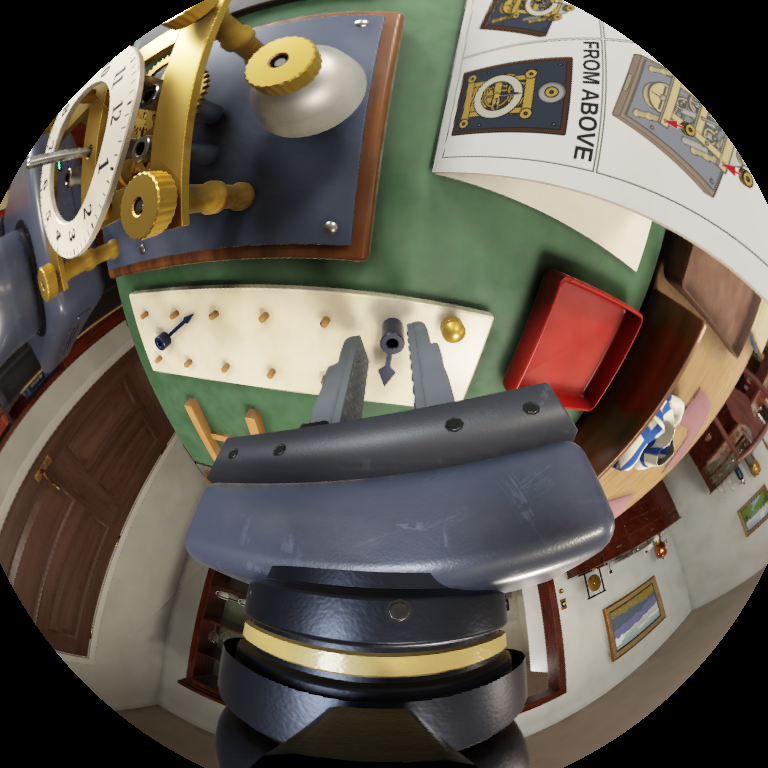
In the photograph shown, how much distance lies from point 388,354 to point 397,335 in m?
0.021

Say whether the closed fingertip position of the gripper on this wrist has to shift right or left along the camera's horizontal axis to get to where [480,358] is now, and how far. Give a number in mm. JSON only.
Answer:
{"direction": "right", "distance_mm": 76}

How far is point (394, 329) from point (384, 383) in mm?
44

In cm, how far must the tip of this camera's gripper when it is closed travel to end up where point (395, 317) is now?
2.4

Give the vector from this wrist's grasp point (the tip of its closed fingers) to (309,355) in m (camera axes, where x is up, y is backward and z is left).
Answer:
(-0.003, -0.034, 0.059)

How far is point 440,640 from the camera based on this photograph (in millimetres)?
23

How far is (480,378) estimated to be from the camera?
0.208 m

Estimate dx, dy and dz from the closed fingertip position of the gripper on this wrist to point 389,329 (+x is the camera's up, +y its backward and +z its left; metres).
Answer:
(0.008, 0.001, -0.001)

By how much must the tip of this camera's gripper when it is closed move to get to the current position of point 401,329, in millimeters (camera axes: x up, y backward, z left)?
(9, -4, -9)

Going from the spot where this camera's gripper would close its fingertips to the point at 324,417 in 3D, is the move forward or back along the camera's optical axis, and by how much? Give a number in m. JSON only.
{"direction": "back", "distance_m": 0.057}

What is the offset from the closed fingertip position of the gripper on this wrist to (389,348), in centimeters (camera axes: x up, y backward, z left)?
(-0.3, -0.1, -0.1)

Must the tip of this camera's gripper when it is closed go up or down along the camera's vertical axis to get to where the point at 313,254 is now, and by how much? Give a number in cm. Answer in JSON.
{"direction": "up", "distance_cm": 5.1}

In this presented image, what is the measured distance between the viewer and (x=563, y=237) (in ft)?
0.423

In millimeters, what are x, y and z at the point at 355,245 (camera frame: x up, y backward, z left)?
(78, -129, 16)

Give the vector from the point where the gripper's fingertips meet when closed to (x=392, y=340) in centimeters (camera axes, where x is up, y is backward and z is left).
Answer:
(0.3, -1.0, -0.4)

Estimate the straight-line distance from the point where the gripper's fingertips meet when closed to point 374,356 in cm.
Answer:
3.4

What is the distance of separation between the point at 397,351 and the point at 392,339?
13 mm

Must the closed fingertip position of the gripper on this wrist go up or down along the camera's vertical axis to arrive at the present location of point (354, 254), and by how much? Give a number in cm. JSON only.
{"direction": "up", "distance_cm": 4.9}

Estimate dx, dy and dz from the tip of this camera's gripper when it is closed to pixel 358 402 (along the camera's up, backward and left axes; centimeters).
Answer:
(-3.4, 3.2, 1.4)

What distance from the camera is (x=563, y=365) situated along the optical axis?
0.625ft
